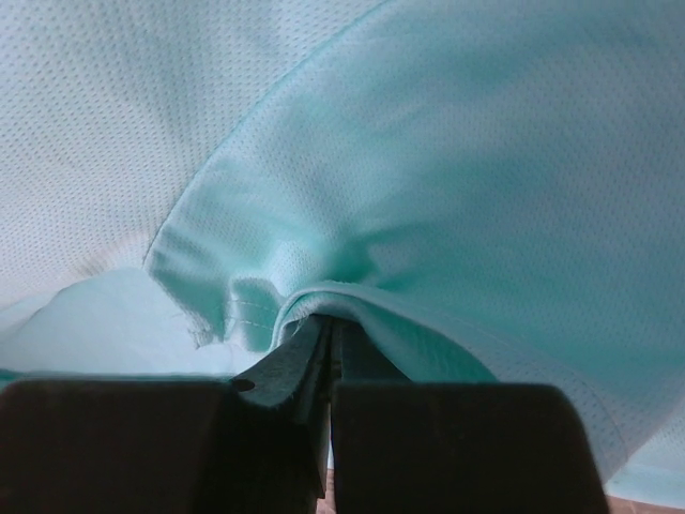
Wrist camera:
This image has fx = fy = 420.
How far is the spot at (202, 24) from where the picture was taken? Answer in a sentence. I'd say 103mm.
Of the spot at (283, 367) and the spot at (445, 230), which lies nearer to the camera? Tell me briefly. Going with the spot at (283, 367).
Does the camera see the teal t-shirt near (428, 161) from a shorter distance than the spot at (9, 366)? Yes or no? Yes.
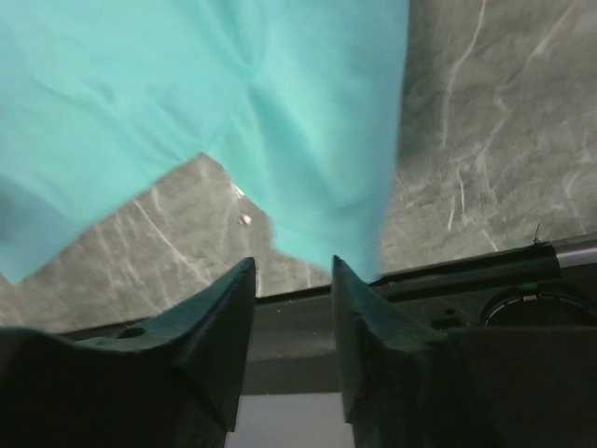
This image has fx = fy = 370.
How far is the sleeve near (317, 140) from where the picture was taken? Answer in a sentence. I'd say 198mm.
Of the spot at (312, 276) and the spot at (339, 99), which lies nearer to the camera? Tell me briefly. Going with the spot at (339, 99).
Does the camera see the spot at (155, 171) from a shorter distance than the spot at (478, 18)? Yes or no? No.
